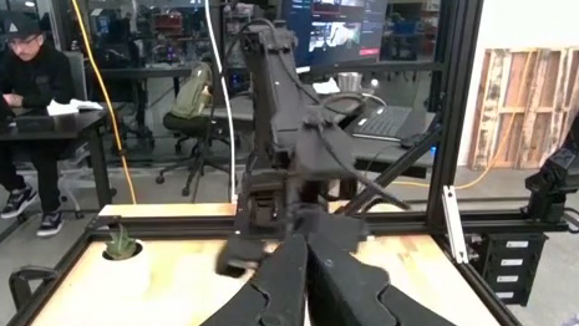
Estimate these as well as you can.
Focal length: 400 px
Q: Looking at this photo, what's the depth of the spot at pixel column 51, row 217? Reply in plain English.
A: The z-distance from the camera to the spot at pixel column 51, row 217 is 235.7 cm.
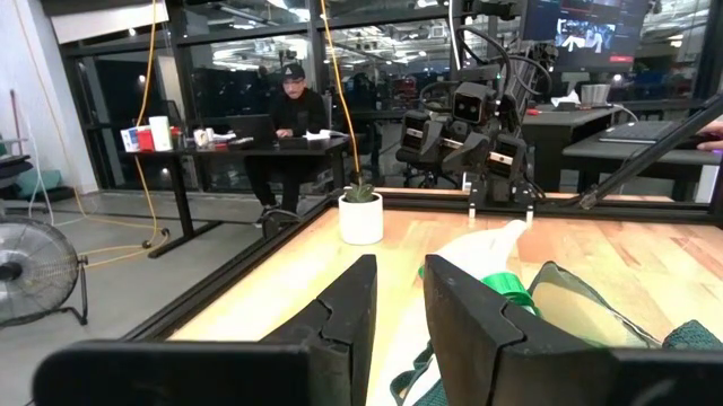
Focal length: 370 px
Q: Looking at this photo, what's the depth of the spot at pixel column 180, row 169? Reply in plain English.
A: The z-distance from the camera to the spot at pixel column 180, row 169 is 268.2 cm.
